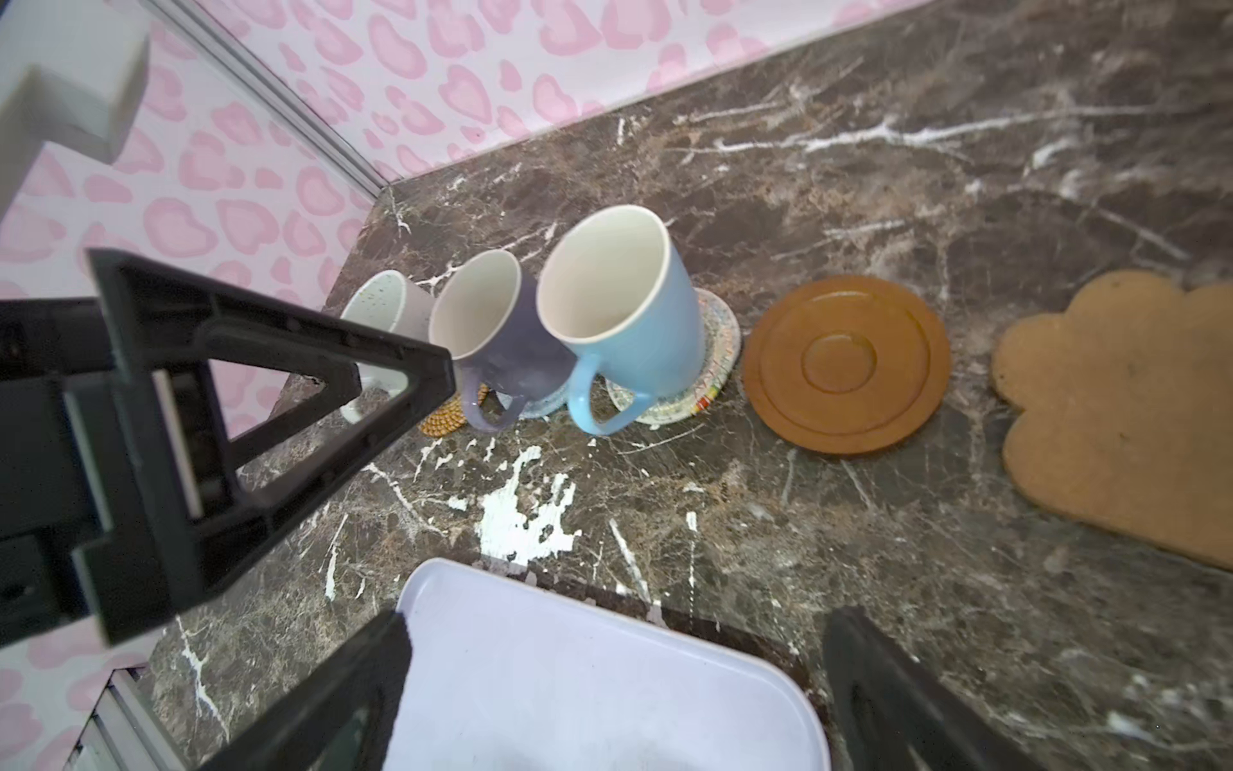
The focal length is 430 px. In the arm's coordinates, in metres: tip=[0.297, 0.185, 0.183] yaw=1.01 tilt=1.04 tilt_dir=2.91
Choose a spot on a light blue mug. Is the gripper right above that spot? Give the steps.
Light blue mug: pixel (618, 266)
Spot straight below the gripper: (768, 631)
Error right in the image ≈ -0.046 m
Error up in the image ≈ 0.195 m
Image right, in the arm's axes = (cos(yaw), sin(yaw)) = (cos(1.01), sin(1.01)) = (0.532, 0.847)
Image up, in the arm's axes = (-sin(yaw), cos(yaw)) = (-0.847, 0.532)
Move = error right × image right + error up × image up = -0.046 × (0.532, 0.847) + 0.195 × (-0.847, 0.532) = (-0.190, 0.065) m
Target = tip + move = (0.297, 0.185) + (-0.190, 0.065) = (0.107, 0.250) m
Length of the move = √((-0.190)² + 0.065²) = 0.201 m
Lined up (within 0.02 m)? 0.201 ≥ 0.02, so no
